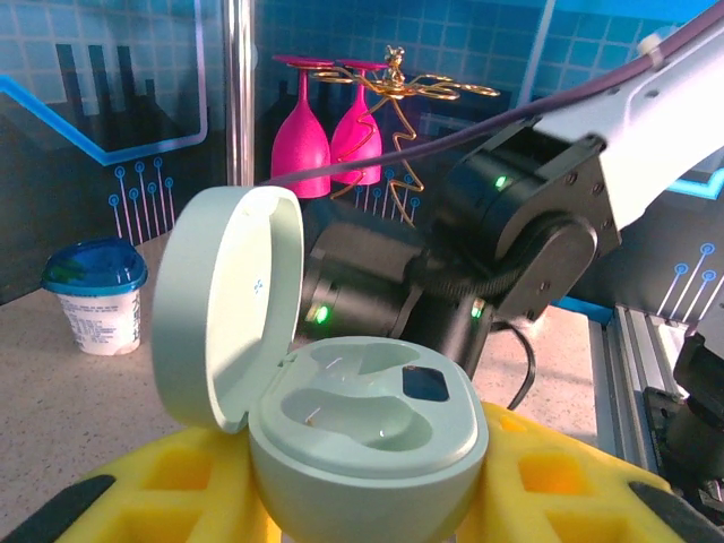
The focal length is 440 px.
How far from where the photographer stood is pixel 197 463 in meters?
0.067

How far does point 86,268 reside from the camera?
44.8cm

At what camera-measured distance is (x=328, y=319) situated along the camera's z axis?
19.7 cm

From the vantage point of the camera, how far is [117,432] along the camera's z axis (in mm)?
402

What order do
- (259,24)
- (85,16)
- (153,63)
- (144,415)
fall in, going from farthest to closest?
1. (259,24)
2. (153,63)
3. (85,16)
4. (144,415)

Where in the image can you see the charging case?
[368, 430]

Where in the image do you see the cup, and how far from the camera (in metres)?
(96, 294), 0.434 metres

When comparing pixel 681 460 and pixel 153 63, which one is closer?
pixel 681 460

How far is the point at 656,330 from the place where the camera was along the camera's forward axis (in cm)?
66.8

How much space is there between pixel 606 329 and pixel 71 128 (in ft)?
2.721

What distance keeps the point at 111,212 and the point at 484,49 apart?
608 millimetres

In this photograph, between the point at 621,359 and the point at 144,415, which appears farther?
the point at 621,359

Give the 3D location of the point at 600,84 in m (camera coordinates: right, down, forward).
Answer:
(0.119, -0.093, 0.218)

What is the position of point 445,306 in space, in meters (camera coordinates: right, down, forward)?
(0.040, 0.017, 0.214)

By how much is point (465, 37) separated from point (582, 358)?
0.489 metres

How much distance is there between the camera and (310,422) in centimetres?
6.9

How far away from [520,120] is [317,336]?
159mm

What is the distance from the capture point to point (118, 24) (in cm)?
58.6

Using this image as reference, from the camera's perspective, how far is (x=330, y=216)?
0.641 feet

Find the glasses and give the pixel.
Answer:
(302, 143)
